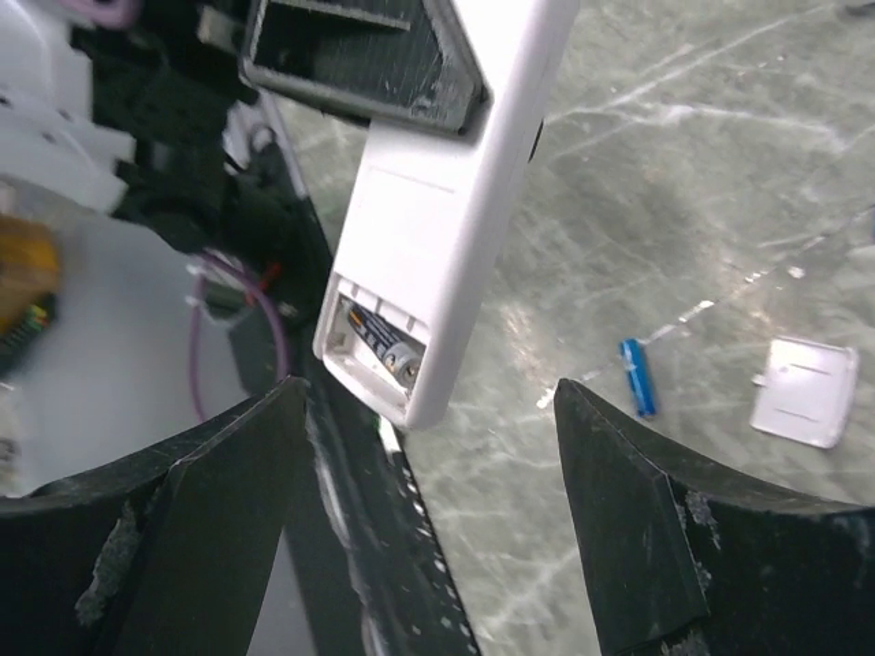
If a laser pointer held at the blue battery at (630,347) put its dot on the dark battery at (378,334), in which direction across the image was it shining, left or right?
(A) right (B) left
B
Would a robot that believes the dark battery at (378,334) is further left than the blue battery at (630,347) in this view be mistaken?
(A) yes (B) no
B
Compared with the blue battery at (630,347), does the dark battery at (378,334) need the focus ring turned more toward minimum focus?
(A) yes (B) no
A
